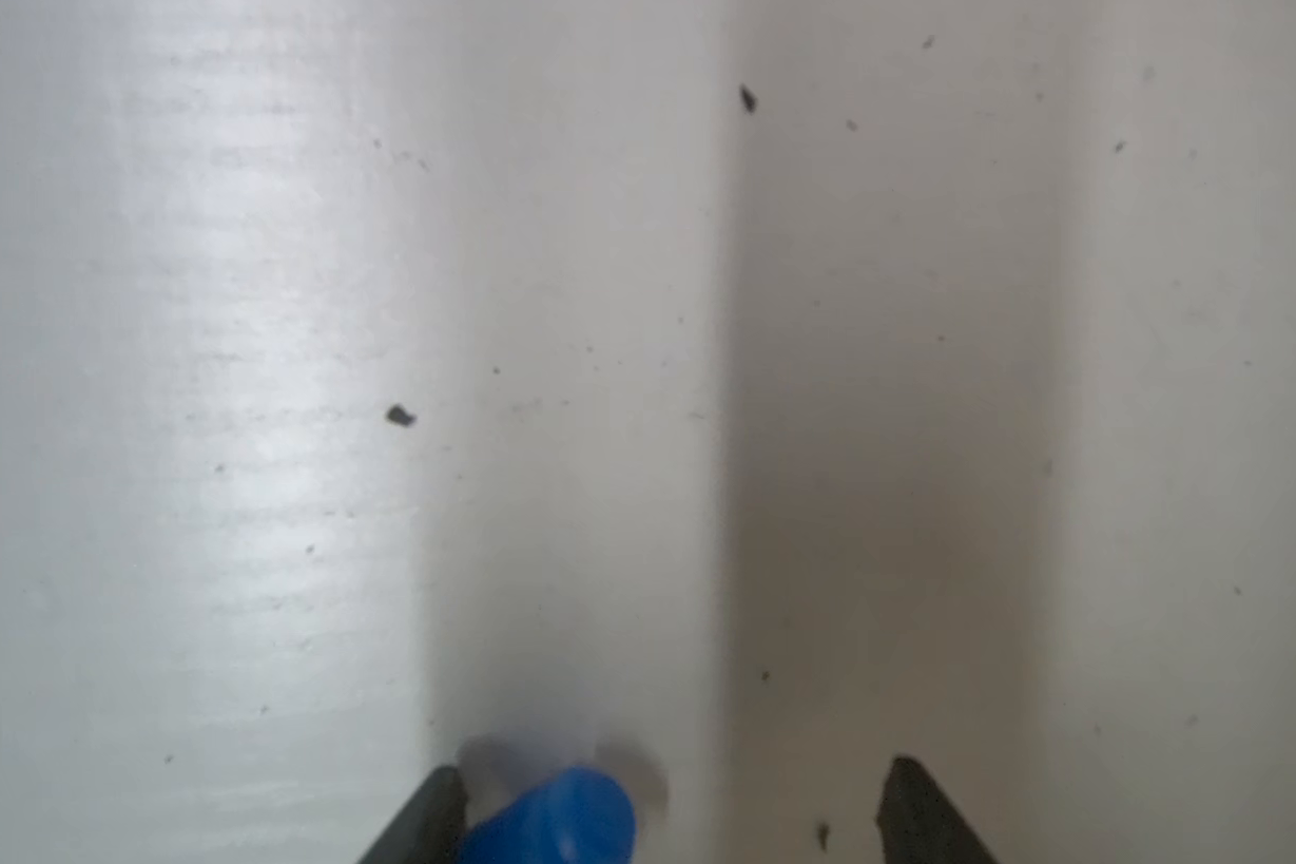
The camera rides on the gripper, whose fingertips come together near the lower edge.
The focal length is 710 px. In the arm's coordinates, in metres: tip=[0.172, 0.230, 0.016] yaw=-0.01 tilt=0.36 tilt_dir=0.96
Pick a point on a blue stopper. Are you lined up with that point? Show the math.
Blue stopper: at (548, 856)
Spot straight below the gripper: (647, 751)
Gap right in the image ~ -0.016 m
Gap up in the image ~ 0.000 m
Image right, in the arm's axes = (cos(yaw), sin(yaw)) = (cos(-0.01), sin(-0.01)) = (1.000, -0.010)
Image up, in the arm's axes = (-sin(yaw), cos(yaw)) = (0.010, 1.000)
Move = gap right * image right + gap up * image up = -0.016 * (1.000, -0.010) + 0.000 * (0.010, 1.000) = (-0.016, 0.000) m
New position = tip + move = (0.172, 0.230) + (-0.016, 0.000) = (0.156, 0.230) m
Length of the move = sqrt((-0.016)**2 + 0.000**2) = 0.016 m
Lined up (within 0.02 m)? 0.016 < 0.02, so yes
